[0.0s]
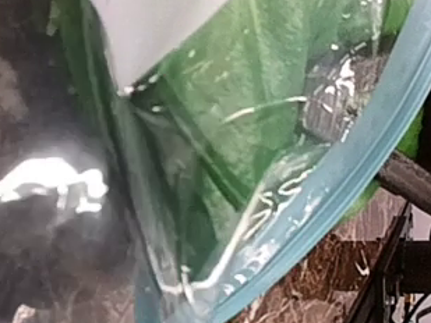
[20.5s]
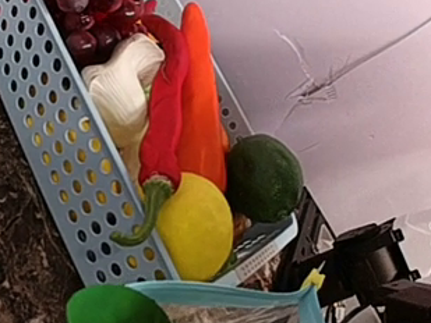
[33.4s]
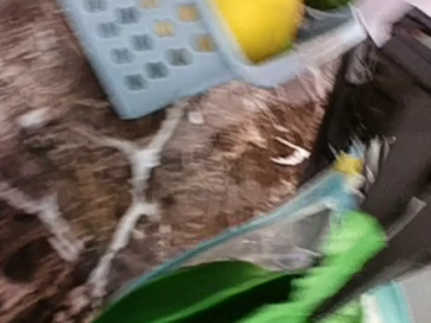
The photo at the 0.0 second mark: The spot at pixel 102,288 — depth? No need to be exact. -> Approximately 126 millimeters
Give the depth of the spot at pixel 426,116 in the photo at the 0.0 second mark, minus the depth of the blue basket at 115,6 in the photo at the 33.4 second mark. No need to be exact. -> -67 millimeters
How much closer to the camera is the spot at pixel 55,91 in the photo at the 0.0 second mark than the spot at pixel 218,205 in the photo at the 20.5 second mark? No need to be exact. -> 180 millimeters
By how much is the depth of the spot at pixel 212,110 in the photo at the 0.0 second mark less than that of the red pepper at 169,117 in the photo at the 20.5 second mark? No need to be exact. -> 214 millimeters
